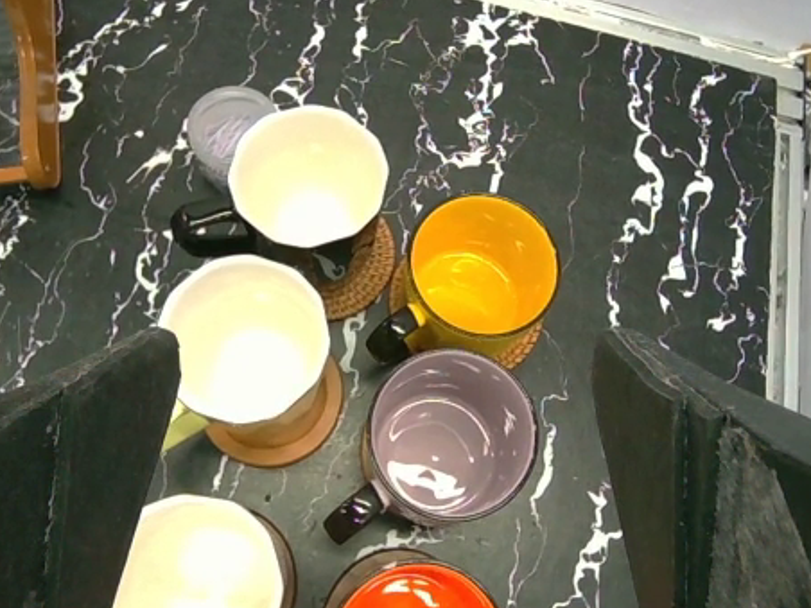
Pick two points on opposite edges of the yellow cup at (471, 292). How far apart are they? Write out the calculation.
Real size ≈ 9.4 cm
Opposite edges: (448, 347), (511, 200)
Size in the image = sqrt((511 - 448)^2 + (347 - 200)^2) = 160 px
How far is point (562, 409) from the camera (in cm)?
46.8
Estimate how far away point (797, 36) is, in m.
0.599
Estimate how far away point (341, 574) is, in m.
0.417
